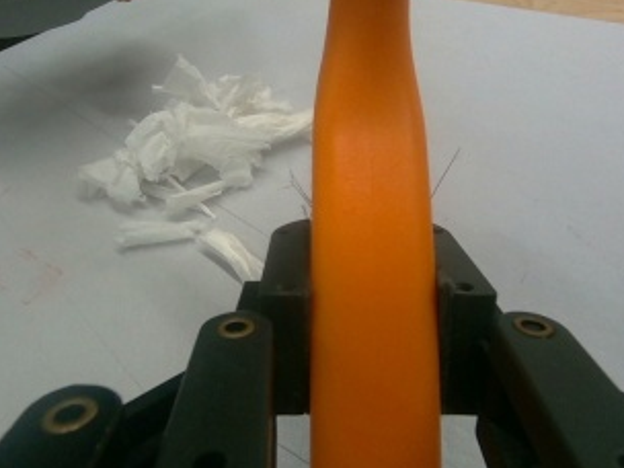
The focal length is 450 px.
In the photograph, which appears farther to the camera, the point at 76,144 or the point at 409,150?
the point at 76,144

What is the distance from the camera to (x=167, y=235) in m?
0.248

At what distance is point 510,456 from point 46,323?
226mm

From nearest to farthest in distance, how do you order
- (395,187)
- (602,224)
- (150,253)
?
(395,187)
(602,224)
(150,253)

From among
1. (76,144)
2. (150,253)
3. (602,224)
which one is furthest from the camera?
(76,144)

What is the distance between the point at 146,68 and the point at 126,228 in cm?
21.6

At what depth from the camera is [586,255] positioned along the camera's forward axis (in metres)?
0.197

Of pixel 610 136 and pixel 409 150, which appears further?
pixel 610 136

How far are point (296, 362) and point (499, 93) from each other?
10.75 inches

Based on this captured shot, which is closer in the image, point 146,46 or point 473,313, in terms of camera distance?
point 473,313

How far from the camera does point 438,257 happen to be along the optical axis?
87 mm

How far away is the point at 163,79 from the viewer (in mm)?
385

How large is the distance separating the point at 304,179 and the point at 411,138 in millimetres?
179

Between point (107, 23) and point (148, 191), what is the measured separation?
1.103 ft

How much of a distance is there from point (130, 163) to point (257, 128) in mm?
79

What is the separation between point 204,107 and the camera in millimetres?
293

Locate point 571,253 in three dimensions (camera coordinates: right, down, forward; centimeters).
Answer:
(11.7, 0.9, 19.9)

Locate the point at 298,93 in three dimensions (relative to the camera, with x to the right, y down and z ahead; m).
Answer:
(-0.010, -0.105, 0.333)

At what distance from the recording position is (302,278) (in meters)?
0.082

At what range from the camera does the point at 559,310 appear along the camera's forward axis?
18.1cm

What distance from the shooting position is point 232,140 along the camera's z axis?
261 mm

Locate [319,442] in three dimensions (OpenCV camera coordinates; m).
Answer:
(0.001, 0.035, 0.075)

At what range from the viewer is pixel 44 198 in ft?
0.972
